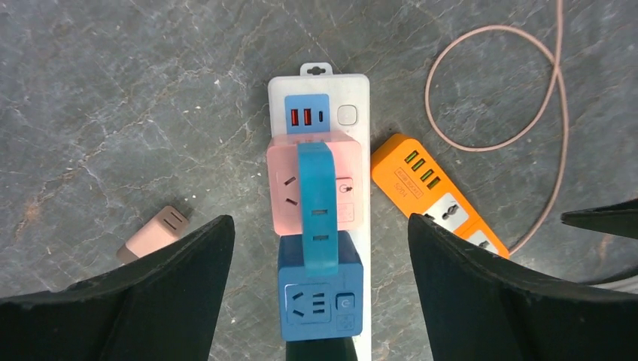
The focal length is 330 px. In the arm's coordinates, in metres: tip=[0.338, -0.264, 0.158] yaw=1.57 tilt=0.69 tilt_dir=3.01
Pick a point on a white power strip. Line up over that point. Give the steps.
White power strip: at (346, 86)
Where the gripper would land: (319, 222)
Error right in the picture ≈ 0.032 m
Error up in the picture ≈ 0.069 m
Picture right, in the arm's axes = (cos(yaw), sin(yaw)) = (cos(1.57), sin(1.57)) = (0.001, 1.000)
Picture up, in the arm's axes = (-sin(yaw), cos(yaw)) = (-1.000, 0.001)
Move = error right * picture right + error up * picture up = 0.032 * (0.001, 1.000) + 0.069 * (-1.000, 0.001) = (-0.069, 0.032) m
New position = tip + move = (0.338, -0.264) + (-0.069, 0.032) = (0.269, -0.232) m
Length of the move = sqrt((-0.069)^2 + 0.032^2) = 0.076 m
Lined up already (within 0.02 m)? 0.076 >= 0.02, so no
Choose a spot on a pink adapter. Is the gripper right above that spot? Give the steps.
Pink adapter: at (282, 159)
Where the gripper would land: (319, 222)
Error right in the picture ≈ -0.018 m
Error up in the picture ≈ 0.022 m
Picture right, in the arm's axes = (cos(yaw), sin(yaw)) = (cos(1.57), sin(1.57)) = (0.001, 1.000)
Picture up, in the arm's axes = (-sin(yaw), cos(yaw)) = (-1.000, 0.001)
Move = error right * picture right + error up * picture up = -0.018 * (0.001, 1.000) + 0.022 * (-1.000, 0.001) = (-0.022, -0.018) m
New position = tip + move = (0.338, -0.264) + (-0.022, -0.018) = (0.316, -0.282) m
Length of the move = sqrt((-0.022)^2 + (-0.018)^2) = 0.028 m
Lined up (within 0.02 m)? 0.028 >= 0.02, so no
